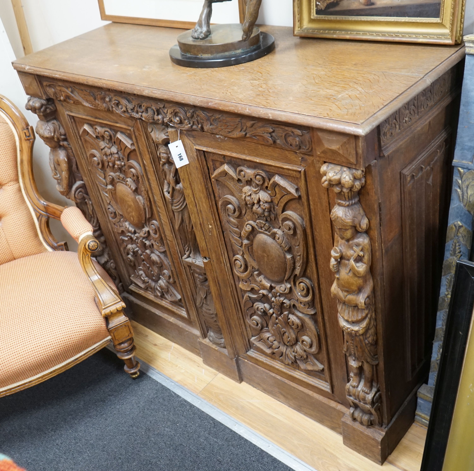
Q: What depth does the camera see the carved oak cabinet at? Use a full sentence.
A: From the lens, the carved oak cabinet is about 2.11 meters away.
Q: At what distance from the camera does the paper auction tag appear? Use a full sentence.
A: The estimated depth of the paper auction tag from the camera is 2.23 meters.
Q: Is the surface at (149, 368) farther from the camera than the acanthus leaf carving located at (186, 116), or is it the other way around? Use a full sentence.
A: Of the surface at (149, 368) and the acanthus leaf carving located at (186, 116), the more distant from the viewpoint is the surface at (149, 368).
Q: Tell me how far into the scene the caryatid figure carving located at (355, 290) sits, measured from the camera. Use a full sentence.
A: The depth of the caryatid figure carving located at (355, 290) is 2.01 meters.
